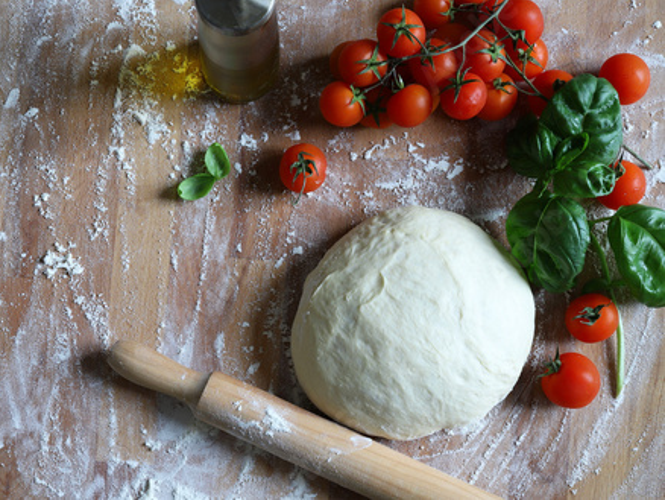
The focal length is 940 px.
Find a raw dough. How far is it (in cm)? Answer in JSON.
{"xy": [413, 325], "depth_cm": 56.4}
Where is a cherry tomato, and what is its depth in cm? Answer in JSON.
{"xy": [571, 380], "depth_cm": 58.8}
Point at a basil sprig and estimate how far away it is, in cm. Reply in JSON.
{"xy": [208, 177], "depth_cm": 62.1}
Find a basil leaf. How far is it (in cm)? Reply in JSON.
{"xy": [586, 119], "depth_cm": 57.6}
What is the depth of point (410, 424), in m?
0.58
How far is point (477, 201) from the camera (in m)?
0.62
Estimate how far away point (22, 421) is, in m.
0.62
